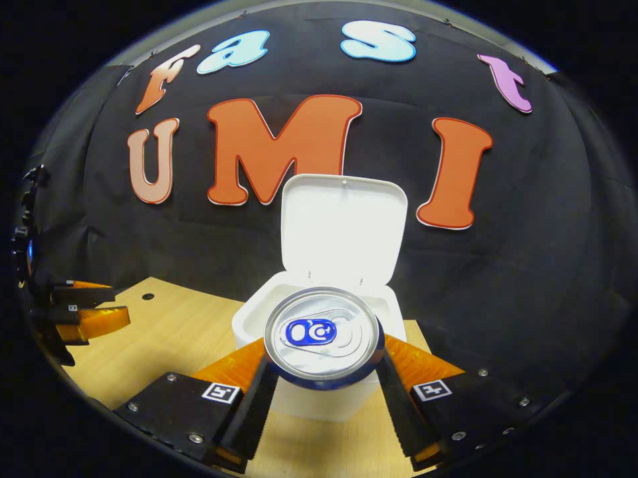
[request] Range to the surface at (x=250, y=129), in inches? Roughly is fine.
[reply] 15
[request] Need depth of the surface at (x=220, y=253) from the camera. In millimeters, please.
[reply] 563
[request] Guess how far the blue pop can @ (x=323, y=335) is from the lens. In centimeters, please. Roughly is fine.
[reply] 10
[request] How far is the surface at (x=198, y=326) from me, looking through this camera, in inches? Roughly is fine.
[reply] 19
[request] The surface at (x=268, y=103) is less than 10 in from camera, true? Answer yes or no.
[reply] No.
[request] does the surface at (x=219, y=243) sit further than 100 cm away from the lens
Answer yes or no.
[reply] No.
